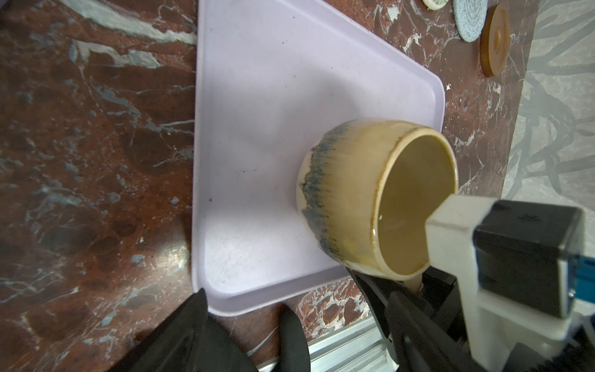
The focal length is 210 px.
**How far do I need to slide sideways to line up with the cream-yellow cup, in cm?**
Roughly 4.4cm right for the cream-yellow cup.

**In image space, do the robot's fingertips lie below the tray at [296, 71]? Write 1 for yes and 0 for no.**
1.

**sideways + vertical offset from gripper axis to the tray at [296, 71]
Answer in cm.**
It's 0.2cm right and 8.9cm up.

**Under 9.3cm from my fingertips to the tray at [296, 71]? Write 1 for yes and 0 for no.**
0

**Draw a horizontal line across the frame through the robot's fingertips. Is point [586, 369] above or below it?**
In the frame, point [586, 369] is below the robot's fingertips.

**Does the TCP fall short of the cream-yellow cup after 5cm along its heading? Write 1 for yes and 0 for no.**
0

